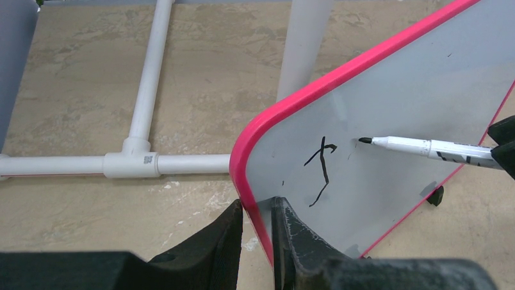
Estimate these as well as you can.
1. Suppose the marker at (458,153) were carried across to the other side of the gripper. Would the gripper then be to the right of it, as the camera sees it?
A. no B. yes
B
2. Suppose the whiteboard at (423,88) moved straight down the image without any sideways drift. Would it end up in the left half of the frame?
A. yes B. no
B
